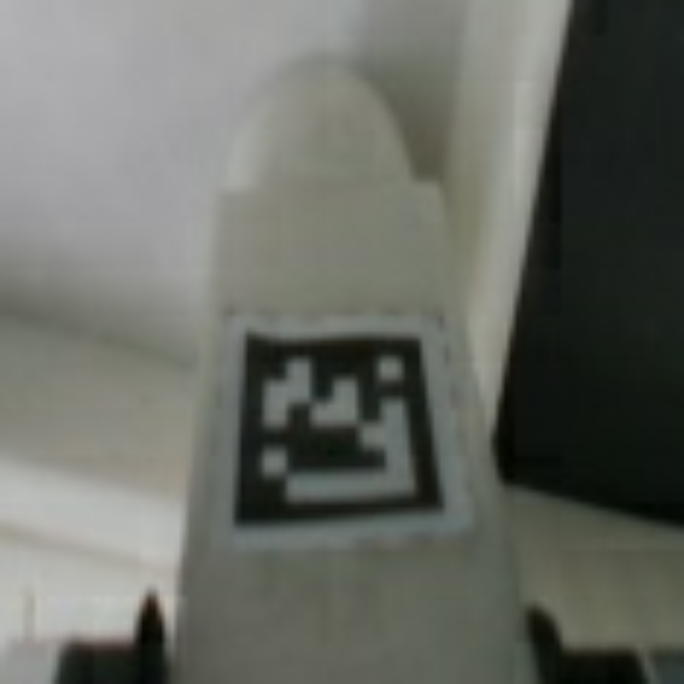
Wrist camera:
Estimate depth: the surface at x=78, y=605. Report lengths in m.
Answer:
0.140 meters.
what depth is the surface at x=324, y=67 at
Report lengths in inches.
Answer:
5.9 inches.
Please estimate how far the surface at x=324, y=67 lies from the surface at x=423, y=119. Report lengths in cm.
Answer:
1.8 centimeters.
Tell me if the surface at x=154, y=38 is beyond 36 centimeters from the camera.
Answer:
No.
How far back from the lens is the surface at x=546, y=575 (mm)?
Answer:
161 millimeters.
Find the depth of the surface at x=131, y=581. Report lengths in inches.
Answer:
5.6 inches.
